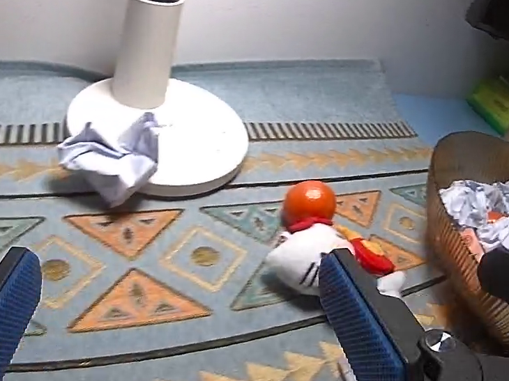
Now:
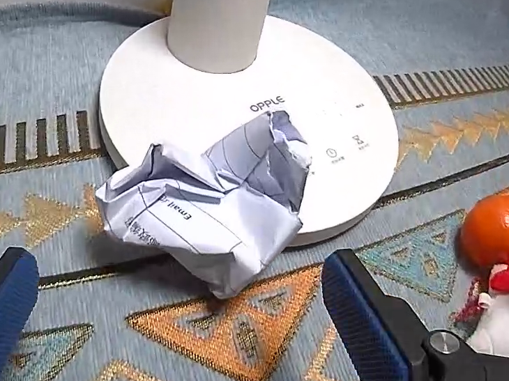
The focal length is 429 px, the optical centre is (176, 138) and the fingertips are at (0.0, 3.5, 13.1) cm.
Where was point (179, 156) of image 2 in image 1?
[100, 130]
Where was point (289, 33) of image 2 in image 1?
[188, 91]
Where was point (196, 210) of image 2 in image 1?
[106, 159]
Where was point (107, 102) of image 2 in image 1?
[71, 118]
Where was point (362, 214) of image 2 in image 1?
[212, 187]
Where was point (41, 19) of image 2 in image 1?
[38, 71]
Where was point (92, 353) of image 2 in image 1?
[42, 230]
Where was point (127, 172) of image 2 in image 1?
[74, 137]
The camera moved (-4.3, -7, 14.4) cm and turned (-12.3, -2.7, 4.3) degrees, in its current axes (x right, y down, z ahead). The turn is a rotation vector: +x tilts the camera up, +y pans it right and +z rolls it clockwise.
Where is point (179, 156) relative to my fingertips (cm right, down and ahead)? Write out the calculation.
In image 1: (100, 130)
Lens distortion: small
With the camera's turn undone = (100, 130) rotated by (12.3, 2.7, -4.3) degrees = (115, 42)
Parallax in y = 42 - 156 = -114 px
Pixels from centre = 42 - 138 = -96 px
Depth = (focal length * move down - pixels from centre * move ahead) / parallax = (429 * (-7) - (-96) * 14.4) / (-114) = (-3003 - (-1382.4)) / (-114) = -1620.6 / (-114) = 14.2 cm
Right of the camera = (x - centre x) * depth / focal length = (179 - 176) * 14.2 / 429 = 0.1 cm
Down from the camera = (y - centre y) * depth / focal length = (156 - 138) * 14.2 / 429 = 0.6 cm
From the fingertips = (right, down, depth) - fingertips = (0.1, 0.6, 14.2) - (0.0, 3.5, 13.1) = (0.1, -2.9, 1.1) cm
Between the fingers? no
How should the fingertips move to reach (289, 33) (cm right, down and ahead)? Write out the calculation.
In image 1: (188, 91)
Lens distortion: small
With the camera's turn undone = (188, 91) rotated by (12.3, 2.7, -4.3) degrees = (202, -8)
Parallax in x = 202 - 289 = -87 px
Pixels from centre = 202 - 176 = 26 px
Depth = (focal length * move right - pixels from centre * move ahead) / parallax = (429 * (-4.3) - 26 * 14.4) / (-87) = (-1844.7 - 374.4) / (-87) = -2219.1 / (-87) = 25.5 cm
Right of the camera: about 7.0 cm
Down from the camera: about -6.5 cm
From the fingertips = (right, down, depth) - fingertips = (7.0, -6.5, 25.5) - (0.0, 3.5, 13.1) = (7.0, -10.0, 12.4) cm
Between the fingers? no
